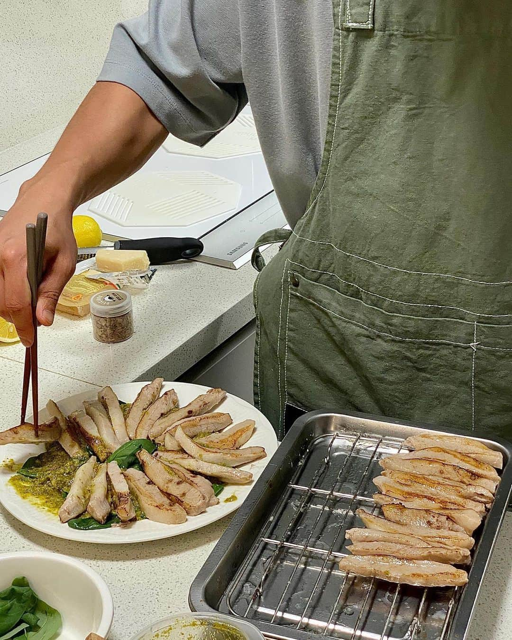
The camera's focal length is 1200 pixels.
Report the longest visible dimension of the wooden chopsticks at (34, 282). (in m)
0.22 meters
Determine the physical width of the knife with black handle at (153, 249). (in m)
0.03 meters
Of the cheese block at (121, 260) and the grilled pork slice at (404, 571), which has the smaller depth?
the grilled pork slice
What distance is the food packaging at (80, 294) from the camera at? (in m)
1.51 meters
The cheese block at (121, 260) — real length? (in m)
0.07 meters
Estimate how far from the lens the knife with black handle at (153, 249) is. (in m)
1.61 meters
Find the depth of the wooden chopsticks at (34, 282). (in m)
1.19 meters
